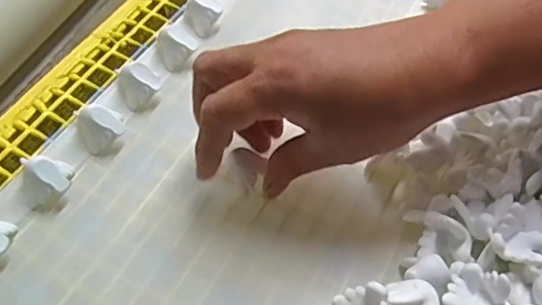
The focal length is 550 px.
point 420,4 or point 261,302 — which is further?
point 420,4

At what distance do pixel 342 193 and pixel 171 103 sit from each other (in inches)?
5.18

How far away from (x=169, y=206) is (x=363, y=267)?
0.387 feet

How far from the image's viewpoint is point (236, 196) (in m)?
0.329

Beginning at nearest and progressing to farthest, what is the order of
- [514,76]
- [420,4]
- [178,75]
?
[514,76] → [178,75] → [420,4]

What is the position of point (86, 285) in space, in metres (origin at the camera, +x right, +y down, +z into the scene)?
(-0.099, 0.071, 0.297)

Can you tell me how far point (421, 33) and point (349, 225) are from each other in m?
0.119

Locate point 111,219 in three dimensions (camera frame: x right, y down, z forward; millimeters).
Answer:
(-92, 39, 321)

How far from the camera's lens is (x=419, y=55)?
0.820ft

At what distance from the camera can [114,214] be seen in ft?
1.060

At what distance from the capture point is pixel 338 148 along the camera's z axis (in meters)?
0.274

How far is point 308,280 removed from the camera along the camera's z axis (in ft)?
0.970

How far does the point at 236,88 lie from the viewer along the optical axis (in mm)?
269

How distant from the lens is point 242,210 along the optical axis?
32.5cm

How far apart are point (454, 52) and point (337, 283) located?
0.134 m

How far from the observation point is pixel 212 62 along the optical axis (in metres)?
0.290

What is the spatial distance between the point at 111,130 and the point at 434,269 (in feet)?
0.668

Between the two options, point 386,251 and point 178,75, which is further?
point 178,75

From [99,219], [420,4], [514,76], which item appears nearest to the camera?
[514,76]

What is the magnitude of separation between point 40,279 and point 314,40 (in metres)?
0.192

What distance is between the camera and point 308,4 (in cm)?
42.8

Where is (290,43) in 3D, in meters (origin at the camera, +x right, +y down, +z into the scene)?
(0.009, -0.053, 0.266)
